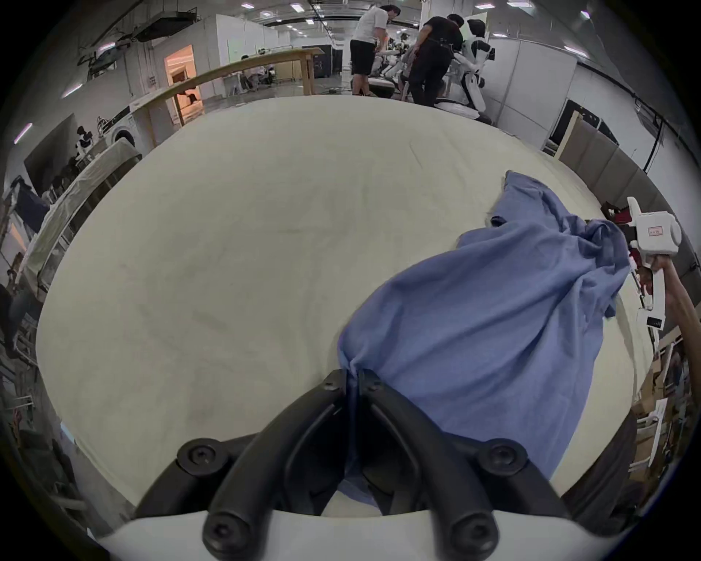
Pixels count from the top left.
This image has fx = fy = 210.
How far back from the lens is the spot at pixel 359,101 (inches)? approx. 21.9 in
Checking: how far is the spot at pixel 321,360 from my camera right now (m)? approx. 0.127 m
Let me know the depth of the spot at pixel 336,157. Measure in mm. approx. 268 mm
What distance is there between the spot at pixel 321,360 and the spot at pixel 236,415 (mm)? approx. 71 mm
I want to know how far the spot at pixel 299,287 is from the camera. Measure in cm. approx. 15.2 cm
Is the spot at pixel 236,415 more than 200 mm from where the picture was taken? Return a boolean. false
